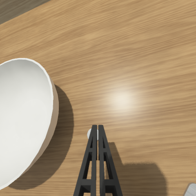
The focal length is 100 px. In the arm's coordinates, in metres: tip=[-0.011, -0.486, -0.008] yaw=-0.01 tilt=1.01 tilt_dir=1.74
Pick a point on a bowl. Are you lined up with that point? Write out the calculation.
Bowl: pixel (8, 124)
Going straight down, the gripper lands at: (108, 129)
Offset right in the image ≈ -0.211 m
Offset up in the image ≈ 0.011 m
Image right, in the arm's axes = (cos(yaw), sin(yaw)) = (cos(-0.01), sin(-0.01)) = (1.000, -0.010)
Image up, in the arm's axes = (-sin(yaw), cos(yaw)) = (0.010, 1.000)
Move = offset right × image right + offset up × image up = -0.211 × (1.000, -0.010) + 0.011 × (0.010, 1.000) = (-0.211, 0.013) m
Goal = tip + move = (-0.011, -0.486) + (-0.211, 0.013) = (-0.222, -0.473) m
Distance to move = √((-0.211)² + 0.013²) = 0.211 m
Lined up (within 0.02 m)? 0.211 ≥ 0.02, so no
